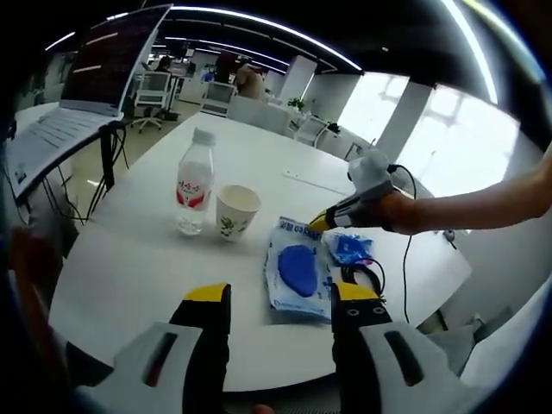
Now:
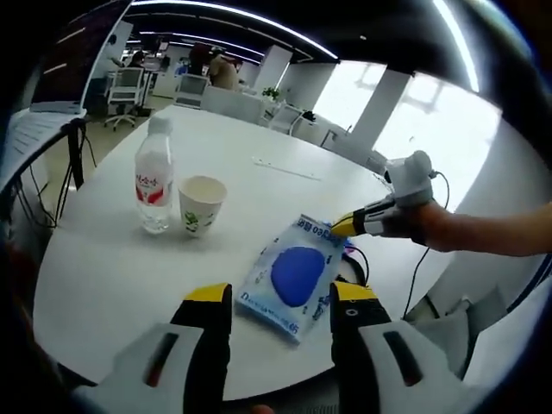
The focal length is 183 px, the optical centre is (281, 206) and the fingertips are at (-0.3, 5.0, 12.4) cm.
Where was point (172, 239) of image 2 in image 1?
[206, 241]
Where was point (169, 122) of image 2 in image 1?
[213, 135]
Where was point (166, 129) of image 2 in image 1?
[211, 142]
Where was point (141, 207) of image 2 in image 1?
[180, 210]
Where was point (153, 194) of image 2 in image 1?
[193, 199]
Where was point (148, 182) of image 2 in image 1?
[191, 188]
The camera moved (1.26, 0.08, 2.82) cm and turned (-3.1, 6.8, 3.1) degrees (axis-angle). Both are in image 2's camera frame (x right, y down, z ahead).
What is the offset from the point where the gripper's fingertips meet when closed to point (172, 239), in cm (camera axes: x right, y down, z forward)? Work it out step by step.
Match in image 1: (206, 241)
Lens distortion: too large to triangulate
Depth ≈ 24.5 cm
Right of the camera ≈ -17.1 cm
Down from the camera ≈ 5.2 cm
Offset = (right, down, depth) - fingertips = (-17.1, 5.2, 24.5) - (-0.3, 5.0, 12.4) = (-16.8, 0.2, 12.1) cm
Would the fingertips close on that exact spot? no
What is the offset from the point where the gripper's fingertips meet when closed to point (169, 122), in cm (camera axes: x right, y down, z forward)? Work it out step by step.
Match in image 1: (213, 135)
Lens distortion: too large to triangulate
Depth ≈ 16.0 cm
Right of the camera ≈ -12.5 cm
Down from the camera ≈ -9.4 cm
Offset = (right, down, depth) - fingertips = (-12.5, -9.4, 16.0) - (-0.3, 5.0, 12.4) = (-12.2, -14.4, 3.6) cm
Would the fingertips close on that exact spot? no
